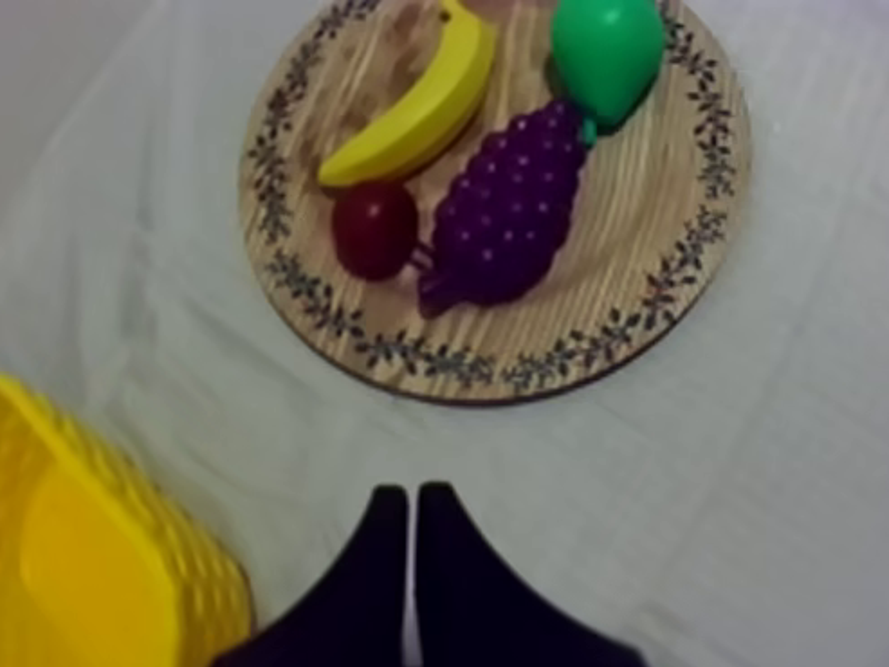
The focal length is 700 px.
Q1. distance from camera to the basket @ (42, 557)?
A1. approx. 44.5cm

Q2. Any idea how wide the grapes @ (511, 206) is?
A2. approx. 7.1cm

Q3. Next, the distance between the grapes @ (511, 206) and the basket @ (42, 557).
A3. approx. 40.1cm

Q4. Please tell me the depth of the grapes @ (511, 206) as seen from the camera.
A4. approx. 37.3cm

